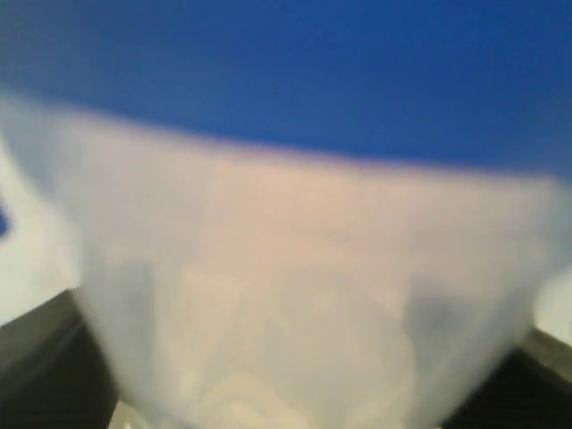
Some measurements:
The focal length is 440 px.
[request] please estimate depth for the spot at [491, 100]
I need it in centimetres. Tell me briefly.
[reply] Looks like 26.6cm.
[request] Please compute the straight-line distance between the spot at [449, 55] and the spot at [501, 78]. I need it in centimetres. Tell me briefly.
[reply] Looks like 3.4cm.
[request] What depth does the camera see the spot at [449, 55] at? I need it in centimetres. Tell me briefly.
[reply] Roughly 26.3cm from the viewpoint.
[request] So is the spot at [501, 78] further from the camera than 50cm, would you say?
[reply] no
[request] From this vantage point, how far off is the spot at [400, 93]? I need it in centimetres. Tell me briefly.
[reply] About 27.1cm.
